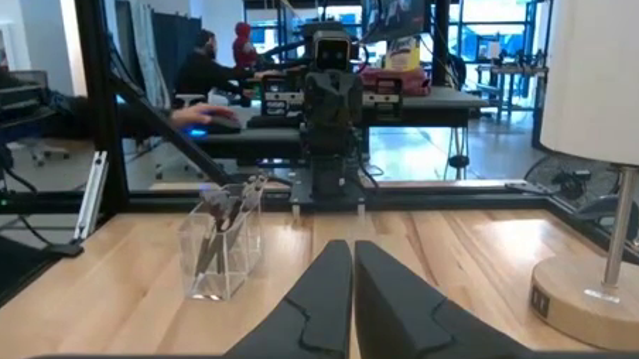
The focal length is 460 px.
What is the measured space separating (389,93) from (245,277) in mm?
748

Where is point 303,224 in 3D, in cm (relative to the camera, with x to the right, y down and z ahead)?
(-2.7, 7.1, 73.5)

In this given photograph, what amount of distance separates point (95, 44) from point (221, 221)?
433mm

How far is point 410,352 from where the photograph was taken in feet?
0.21

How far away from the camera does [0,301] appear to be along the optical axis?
50.0 centimetres

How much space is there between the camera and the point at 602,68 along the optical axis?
0.38 metres

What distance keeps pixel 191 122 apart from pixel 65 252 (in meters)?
0.61

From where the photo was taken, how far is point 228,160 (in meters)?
1.14

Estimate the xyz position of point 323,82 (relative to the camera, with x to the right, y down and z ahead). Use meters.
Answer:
(0.004, -0.129, 0.612)

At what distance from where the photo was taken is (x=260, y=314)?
0.48 m

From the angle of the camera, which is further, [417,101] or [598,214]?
[417,101]

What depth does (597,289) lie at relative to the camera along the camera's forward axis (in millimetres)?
461

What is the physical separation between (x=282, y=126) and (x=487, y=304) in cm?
81.9

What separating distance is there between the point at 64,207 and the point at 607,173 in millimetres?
2952

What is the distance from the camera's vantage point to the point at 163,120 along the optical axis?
758 mm

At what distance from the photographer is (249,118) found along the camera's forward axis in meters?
1.30

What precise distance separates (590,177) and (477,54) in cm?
269.9

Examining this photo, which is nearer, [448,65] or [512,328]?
[512,328]

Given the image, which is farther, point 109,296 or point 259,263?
point 259,263

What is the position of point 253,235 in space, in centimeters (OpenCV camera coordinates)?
(-8.9, 7.5, 61.4)

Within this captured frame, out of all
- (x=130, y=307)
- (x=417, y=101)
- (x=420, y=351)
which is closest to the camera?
(x=420, y=351)

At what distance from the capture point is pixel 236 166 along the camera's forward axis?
3.770ft

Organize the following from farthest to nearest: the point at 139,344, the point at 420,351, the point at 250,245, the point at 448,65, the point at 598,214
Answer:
the point at 448,65
the point at 598,214
the point at 250,245
the point at 139,344
the point at 420,351
